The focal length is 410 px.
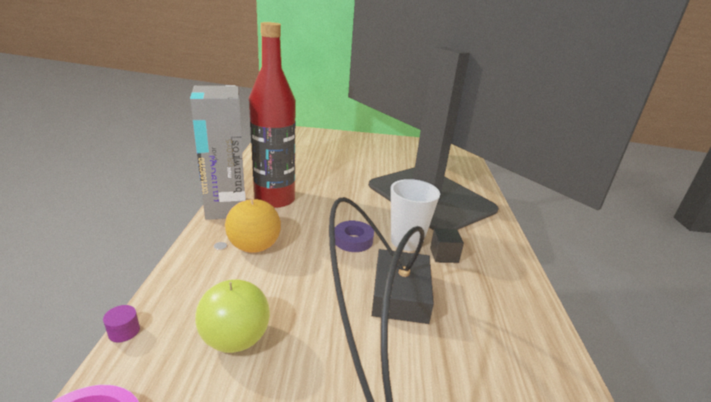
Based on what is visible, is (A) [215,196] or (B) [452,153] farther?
(B) [452,153]

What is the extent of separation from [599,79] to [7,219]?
7.157 feet

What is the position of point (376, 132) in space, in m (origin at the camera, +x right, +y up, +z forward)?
(0.055, 0.184, 1.115)

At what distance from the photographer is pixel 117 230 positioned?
5.725 ft

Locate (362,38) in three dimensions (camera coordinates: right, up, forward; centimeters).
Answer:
(1.5, 34.0, 86.3)

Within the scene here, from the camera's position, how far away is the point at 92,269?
152.6 centimetres

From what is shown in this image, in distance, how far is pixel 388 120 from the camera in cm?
109.6

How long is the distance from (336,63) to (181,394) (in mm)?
829

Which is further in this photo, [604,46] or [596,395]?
[604,46]

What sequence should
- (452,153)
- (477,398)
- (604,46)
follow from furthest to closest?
1. (452,153)
2. (604,46)
3. (477,398)

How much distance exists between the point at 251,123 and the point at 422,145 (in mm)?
305

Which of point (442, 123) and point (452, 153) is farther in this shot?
point (452, 153)

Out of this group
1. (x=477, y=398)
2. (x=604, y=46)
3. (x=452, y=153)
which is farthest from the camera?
(x=452, y=153)

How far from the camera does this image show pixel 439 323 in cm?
52.4

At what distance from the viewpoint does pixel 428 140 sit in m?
0.744

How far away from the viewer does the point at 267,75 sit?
0.643 metres

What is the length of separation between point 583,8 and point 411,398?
19.87 inches

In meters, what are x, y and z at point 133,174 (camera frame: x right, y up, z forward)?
(-1.173, 0.140, 2.190)

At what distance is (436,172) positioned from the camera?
747 mm

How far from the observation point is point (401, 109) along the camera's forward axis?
32.30 inches

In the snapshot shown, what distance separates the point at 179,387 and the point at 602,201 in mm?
558

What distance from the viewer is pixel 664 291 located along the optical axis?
167.0cm

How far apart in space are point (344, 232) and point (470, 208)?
264 mm
